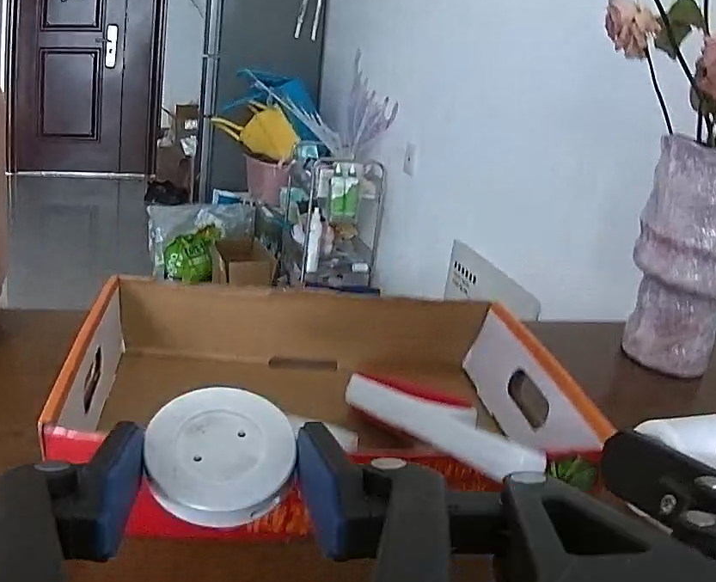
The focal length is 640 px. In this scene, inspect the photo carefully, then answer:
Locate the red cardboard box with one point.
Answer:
[89,378]

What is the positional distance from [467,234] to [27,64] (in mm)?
3793

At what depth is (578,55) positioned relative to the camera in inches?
44.65

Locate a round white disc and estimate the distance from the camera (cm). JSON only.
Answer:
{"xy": [220, 464], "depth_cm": 14.0}

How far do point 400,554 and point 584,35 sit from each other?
48.44 inches

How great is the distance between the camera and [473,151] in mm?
1569

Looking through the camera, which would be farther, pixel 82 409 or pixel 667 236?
pixel 667 236

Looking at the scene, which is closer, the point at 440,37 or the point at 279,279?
the point at 440,37

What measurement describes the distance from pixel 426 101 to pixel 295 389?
4.866 feet

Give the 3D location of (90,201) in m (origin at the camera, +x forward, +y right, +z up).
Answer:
(3.777, -1.668, 0.569)

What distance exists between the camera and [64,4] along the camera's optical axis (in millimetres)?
3882

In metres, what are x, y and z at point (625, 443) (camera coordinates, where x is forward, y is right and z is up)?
(0.170, 0.078, -0.043)

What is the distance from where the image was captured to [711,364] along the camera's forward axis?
2.251ft

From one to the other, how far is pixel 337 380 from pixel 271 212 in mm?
2084

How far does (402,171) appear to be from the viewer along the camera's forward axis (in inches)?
79.03

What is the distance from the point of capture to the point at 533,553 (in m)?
0.080

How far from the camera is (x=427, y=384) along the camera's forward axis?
0.543m

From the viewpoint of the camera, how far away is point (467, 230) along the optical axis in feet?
5.240

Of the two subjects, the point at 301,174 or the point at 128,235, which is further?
the point at 128,235
